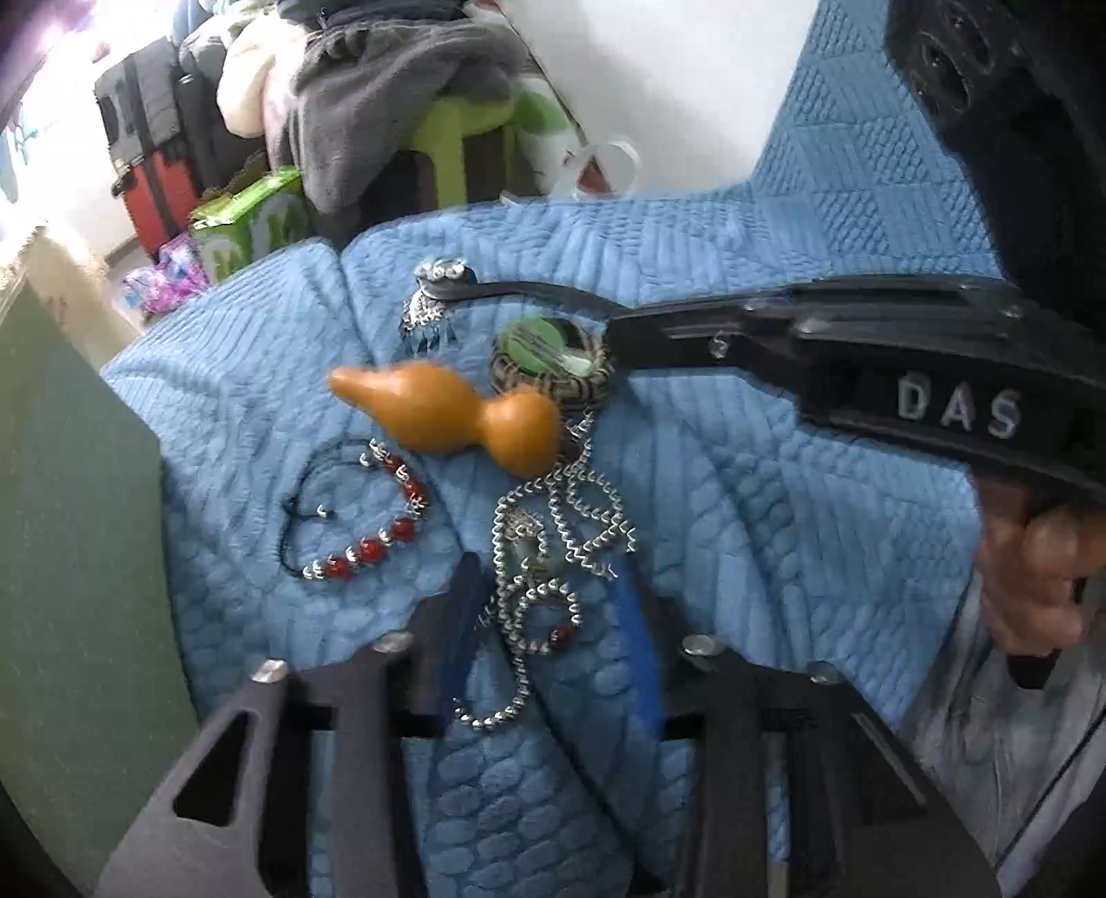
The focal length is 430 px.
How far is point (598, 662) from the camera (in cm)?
11.4
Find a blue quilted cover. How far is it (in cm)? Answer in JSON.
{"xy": [800, 547], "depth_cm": 14.1}
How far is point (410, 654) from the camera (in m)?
0.073
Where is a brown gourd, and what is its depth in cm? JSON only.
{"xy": [424, 403], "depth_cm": 12.9}
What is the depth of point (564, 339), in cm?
16.7
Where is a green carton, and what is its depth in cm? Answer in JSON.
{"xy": [240, 228], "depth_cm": 40.1}
